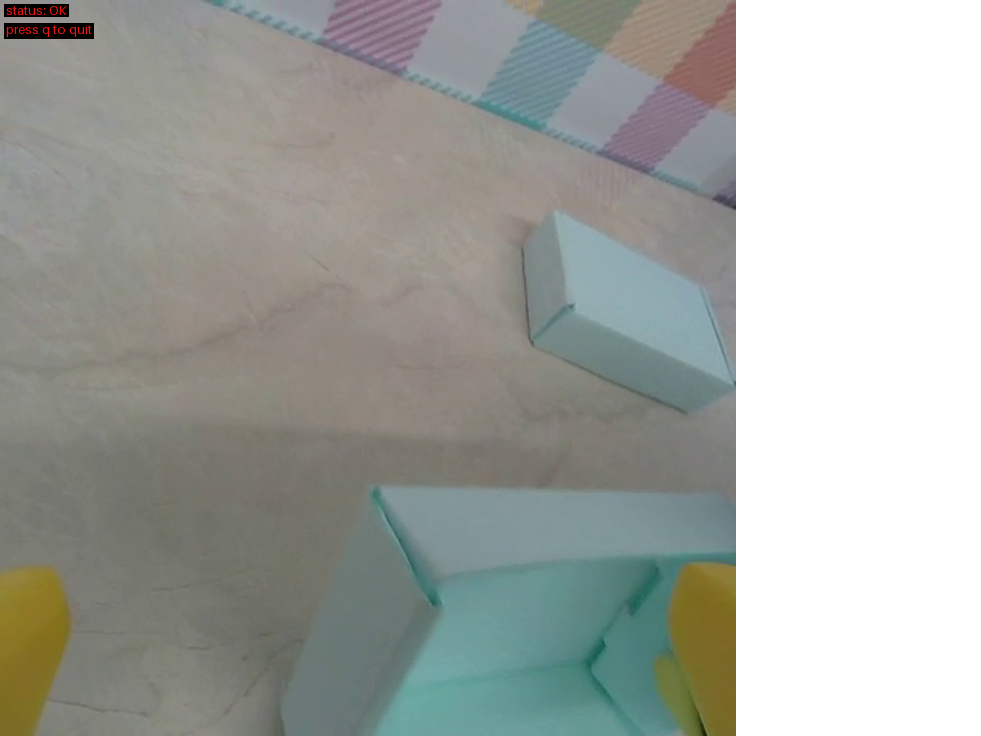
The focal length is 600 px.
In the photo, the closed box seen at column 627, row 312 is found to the right of the gripper.
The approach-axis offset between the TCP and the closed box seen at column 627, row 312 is 32 cm.
